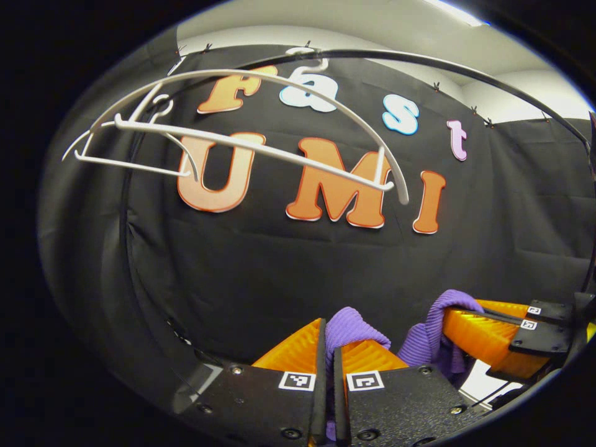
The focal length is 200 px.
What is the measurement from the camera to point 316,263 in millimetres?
687

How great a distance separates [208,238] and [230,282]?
0.641 feet

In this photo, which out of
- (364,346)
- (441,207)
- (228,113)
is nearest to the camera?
(364,346)

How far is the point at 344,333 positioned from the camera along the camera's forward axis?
0.106 metres

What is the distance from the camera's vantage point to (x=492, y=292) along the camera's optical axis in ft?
2.522

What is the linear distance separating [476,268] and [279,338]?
111.9 cm

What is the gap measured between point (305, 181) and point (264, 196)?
141 millimetres

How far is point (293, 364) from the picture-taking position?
0.247 feet

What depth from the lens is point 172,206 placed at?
24.82 inches

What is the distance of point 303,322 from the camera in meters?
0.721

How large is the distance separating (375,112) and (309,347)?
84.6cm

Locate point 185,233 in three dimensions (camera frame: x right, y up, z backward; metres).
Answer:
(-0.414, -0.037, -0.647)

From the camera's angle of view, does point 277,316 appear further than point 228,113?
Yes

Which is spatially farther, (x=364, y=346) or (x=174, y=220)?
(x=174, y=220)

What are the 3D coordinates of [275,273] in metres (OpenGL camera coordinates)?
(-0.085, -0.200, -0.685)

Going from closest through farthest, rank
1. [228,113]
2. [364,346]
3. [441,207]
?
[364,346] → [228,113] → [441,207]

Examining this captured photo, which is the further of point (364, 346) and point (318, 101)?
point (318, 101)

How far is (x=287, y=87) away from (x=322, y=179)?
437mm

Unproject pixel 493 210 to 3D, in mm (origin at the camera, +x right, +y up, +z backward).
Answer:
(1106, 96, -719)

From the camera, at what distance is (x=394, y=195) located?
669 millimetres

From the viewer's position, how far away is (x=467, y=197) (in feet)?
2.293

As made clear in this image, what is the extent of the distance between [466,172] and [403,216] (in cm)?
48.9

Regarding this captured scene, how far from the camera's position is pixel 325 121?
613 mm
